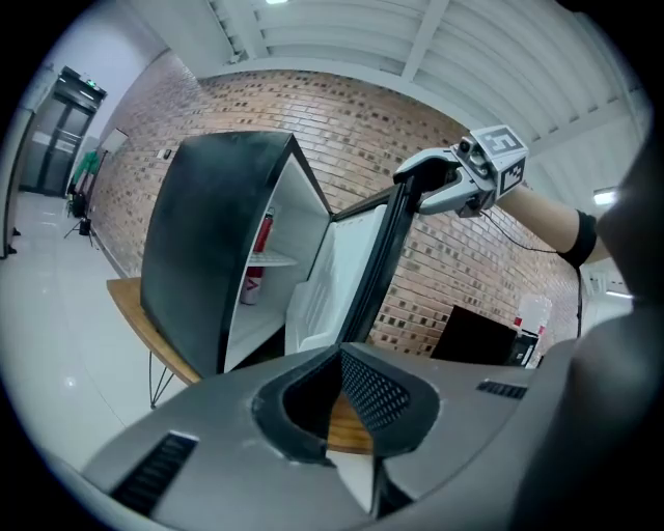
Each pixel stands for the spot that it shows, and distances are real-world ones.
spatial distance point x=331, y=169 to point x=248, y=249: 0.854 m
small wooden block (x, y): Not in frame
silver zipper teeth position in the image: Not in frame
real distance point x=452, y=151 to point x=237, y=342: 0.589 m
